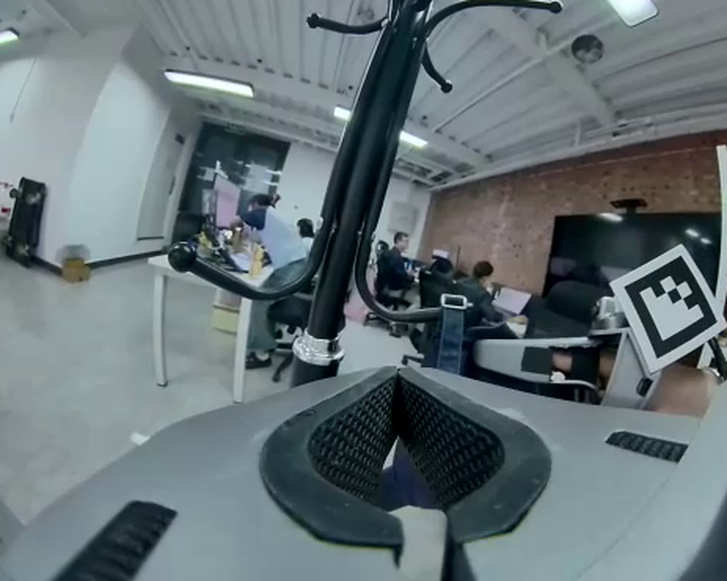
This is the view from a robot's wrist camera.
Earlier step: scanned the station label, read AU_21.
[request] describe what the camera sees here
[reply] A gripper is up close to a black coat stand in an office, with people working at desks, a brick wall and a large dark screen behind it.
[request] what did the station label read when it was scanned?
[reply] It read AU_21.
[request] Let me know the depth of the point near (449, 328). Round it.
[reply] About 21 centimeters
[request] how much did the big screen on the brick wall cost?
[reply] The photo doesn't show its price, so I can't tell.
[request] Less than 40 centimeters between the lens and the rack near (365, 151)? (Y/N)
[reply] Y
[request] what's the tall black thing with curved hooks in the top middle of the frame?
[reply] It's a black coat rack.
